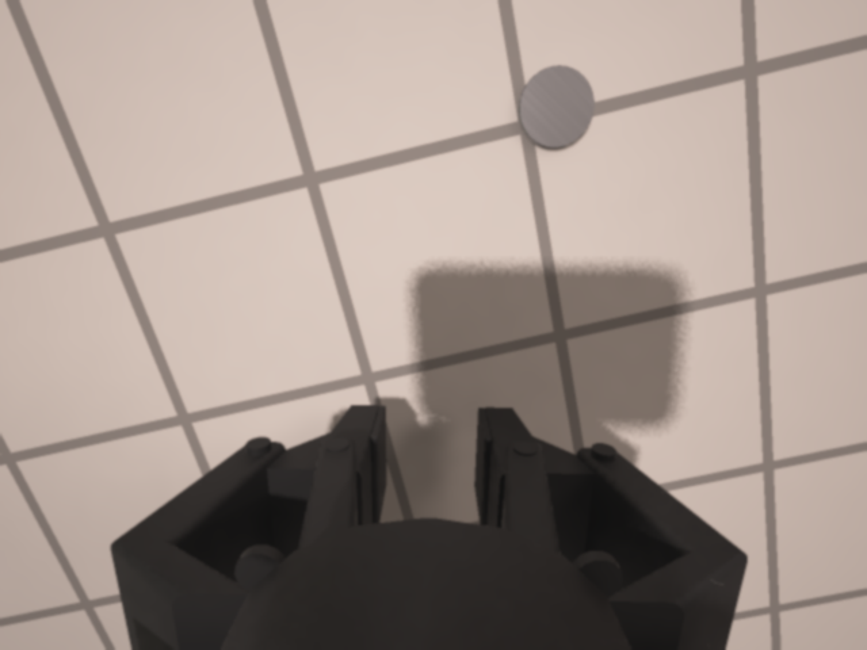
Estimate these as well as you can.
Q1. camera to the point at column 333, row 350 distance pls
A1. about 4.8 inches

Q2. camera to the coin distance pls
A2. about 4.1 inches

Q3. camera to the point at column 772, row 526 distance pls
A3. about 5.4 inches

Q4. camera to the point at column 637, row 155 distance pls
A4. about 4.3 inches

Q5. which way to nudge the arm for the coin, left or right
A5. right

Q6. Is the point at column 637, row 155 on the left or right of the gripper as seen in the photo?
A6. right

Q7. What move in the plane at right angles to the fingers makes the tool tip face the point at column 772, row 526 head-on?
A7. 4.3 inches to the right and 1.5 inches down

Q8. Could you tell me the side and height adjustment to line the gripper up with the point at column 333, row 350?
A8. 1.1 inches to the left and 0.8 inches up

